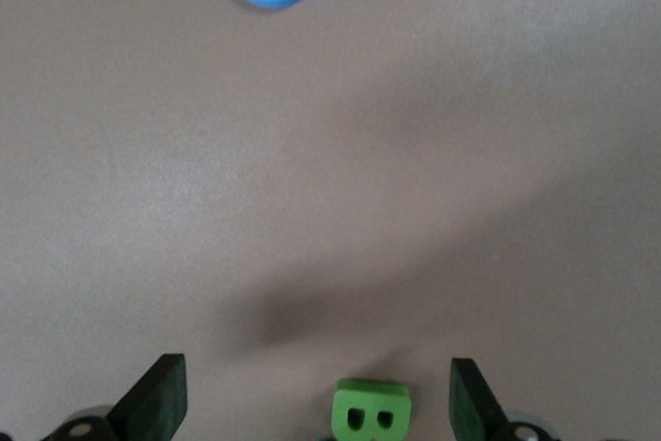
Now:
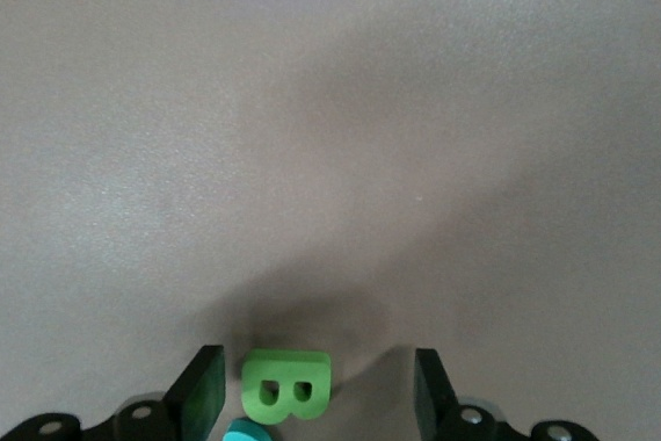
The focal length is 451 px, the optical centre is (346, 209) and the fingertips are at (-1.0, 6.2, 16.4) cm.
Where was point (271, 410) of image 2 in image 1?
[357, 434]
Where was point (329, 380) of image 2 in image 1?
[409, 411]
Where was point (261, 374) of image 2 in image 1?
[349, 402]
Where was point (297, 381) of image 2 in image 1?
[380, 410]
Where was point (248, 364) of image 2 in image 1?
[338, 394]
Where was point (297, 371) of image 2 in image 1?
[380, 402]
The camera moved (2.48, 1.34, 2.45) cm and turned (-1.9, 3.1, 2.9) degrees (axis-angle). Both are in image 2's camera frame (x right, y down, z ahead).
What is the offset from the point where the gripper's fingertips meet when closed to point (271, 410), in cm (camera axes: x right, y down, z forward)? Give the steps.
Match in image 1: (357, 434)
Lens distortion: small
Without the rotation = (357, 434) rotated by (1.9, -3.1, -2.9) degrees = (343, 415)
Shift in x = 343 − 271 = 72 px
Pixels from centre = 343 − 346 = -3 px
Depth = (focal length × move right − pixels from centre × move ahead) / shift = (451 × 2.48 − (-3) × 2.45) / 72 = (1118.48 − (-7.35)) / 72 = 1125.83 / 72 = 15.6 cm
Right of the camera = (x − centre x) × depth / focal length = (271 − 346) × 15.6 / 451 = -2.6 cm
Down from the camera = (y − centre y) × depth / focal length = (410 − 209) × 15.6 / 451 = 7.0 cm
From the fingertips = (right, down, depth) − fingertips = (-2.6, 7.0, 15.6) − (-1.0, 6.2, 16.4) = (-1.6, 0.8, -0.8) cm
Would the fingertips close on that exact spot? yes
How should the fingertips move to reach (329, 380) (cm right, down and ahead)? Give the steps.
Match in image 1: (409, 411)
Lens distortion: small
Without the rotation = (409, 411) rotated by (1.9, -3.1, -2.9) degrees = (393, 389)
Shift in x = 393 − 329 = 64 px
Pixels from centre = 393 − 346 = 47 px
Depth = (focal length × move right − pixels from centre × move ahead) / shift = (451 × 2.48 − 47 × 2.45) / 64 = (1118.48 − 115.15) / 64 = 1003.33 / 64 = 15.7 cm
Right of the camera = (x − centre x) × depth / focal length = (329 − 346) × 15.7 / 451 = -0.6 cm
Down from the camera = (y − centre y) × depth / focal length = (380 − 209) × 15.7 / 451 = 6.0 cm
From the fingertips = (right, down, depth) − fingertips = (-0.6, 6.0, 15.7) − (-1.0, 6.2, 16.4) = (0.4, -0.2, -0.7) cm
Would the fingertips close on that exact spot? yes
